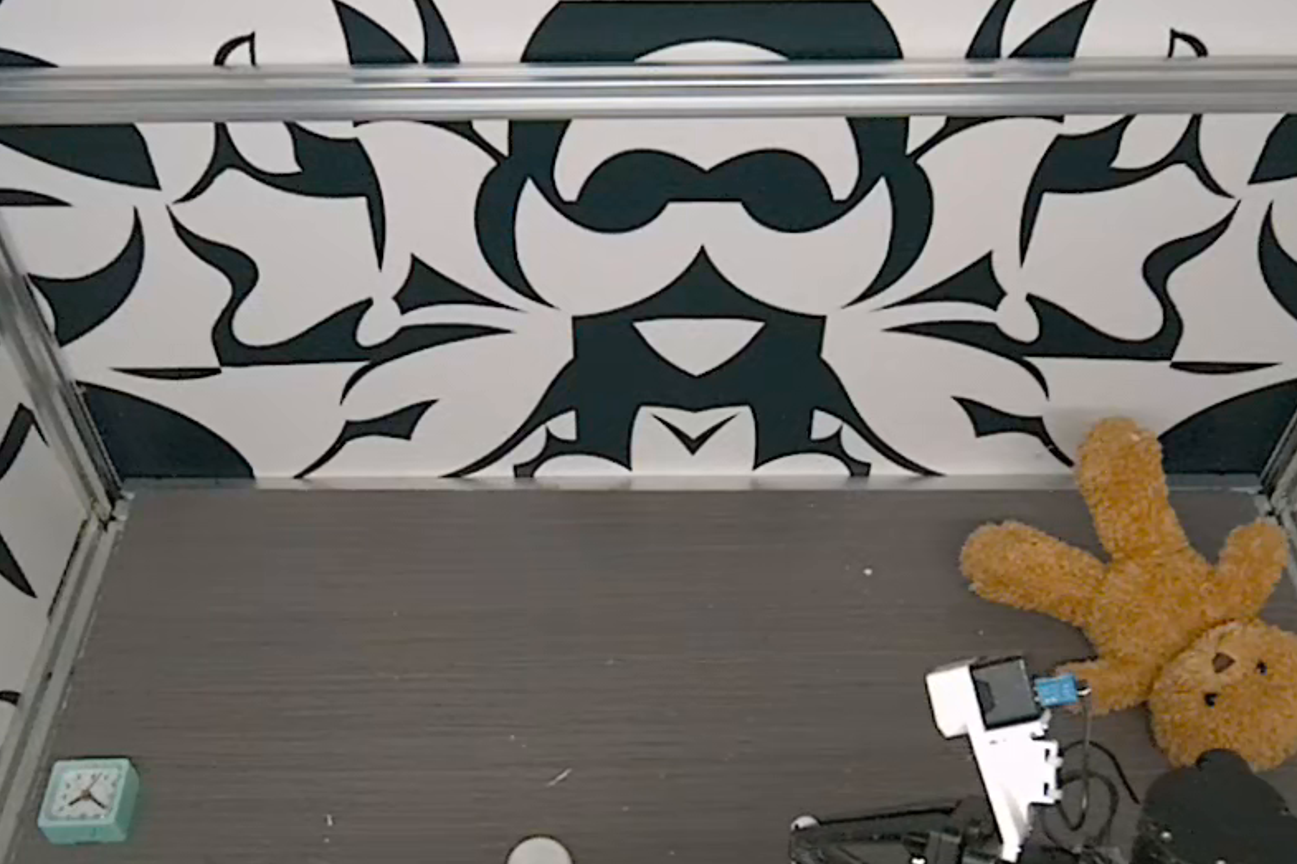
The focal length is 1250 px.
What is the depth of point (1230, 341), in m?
1.16
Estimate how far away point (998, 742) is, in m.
0.58
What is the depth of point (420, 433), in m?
1.24
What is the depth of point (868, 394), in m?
1.21
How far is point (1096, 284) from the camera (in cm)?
112.8
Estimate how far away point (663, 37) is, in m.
0.94
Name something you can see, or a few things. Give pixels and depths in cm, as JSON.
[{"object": "small teal square clock", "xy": [95, 798], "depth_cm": 99.0}]
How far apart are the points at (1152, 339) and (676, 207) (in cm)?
46.5
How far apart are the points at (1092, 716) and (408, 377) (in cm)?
68.9
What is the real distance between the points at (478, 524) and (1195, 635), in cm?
66.2
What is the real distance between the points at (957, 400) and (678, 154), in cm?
38.4
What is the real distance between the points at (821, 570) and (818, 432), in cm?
14.9
